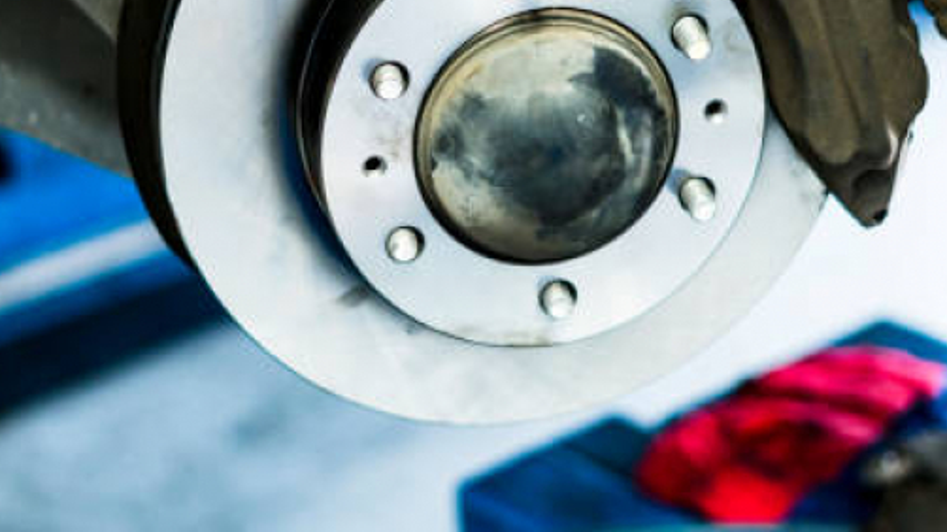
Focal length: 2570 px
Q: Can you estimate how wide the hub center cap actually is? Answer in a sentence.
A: That'd be about 11.2 centimetres.
